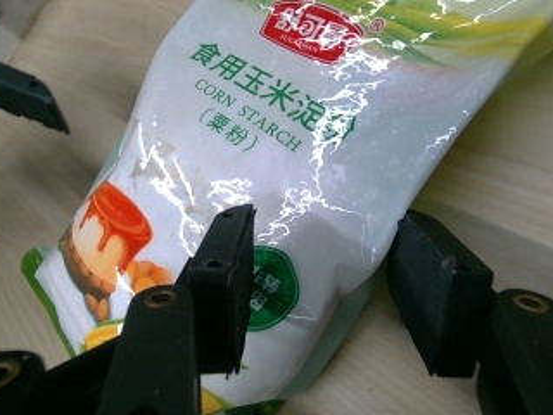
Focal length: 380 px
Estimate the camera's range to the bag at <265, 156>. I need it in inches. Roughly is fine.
4
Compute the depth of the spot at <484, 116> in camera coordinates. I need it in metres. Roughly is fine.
0.12
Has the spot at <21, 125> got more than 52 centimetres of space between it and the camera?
no
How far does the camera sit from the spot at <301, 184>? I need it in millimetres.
95
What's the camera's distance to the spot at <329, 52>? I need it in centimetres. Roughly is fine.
11
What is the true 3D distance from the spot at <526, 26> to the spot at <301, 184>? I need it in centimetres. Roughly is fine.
6
